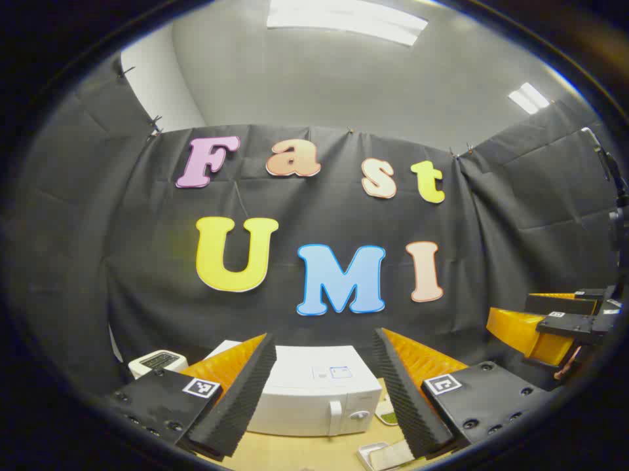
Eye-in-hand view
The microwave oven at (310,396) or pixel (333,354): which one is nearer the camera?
the microwave oven at (310,396)

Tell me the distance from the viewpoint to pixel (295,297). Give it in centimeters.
77.4 centimeters

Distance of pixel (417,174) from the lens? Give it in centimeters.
99.8 centimeters

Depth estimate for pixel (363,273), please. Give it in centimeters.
82.8 centimeters

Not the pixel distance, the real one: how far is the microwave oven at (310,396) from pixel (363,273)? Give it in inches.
23.3 inches

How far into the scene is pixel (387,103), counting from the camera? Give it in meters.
1.627 meters

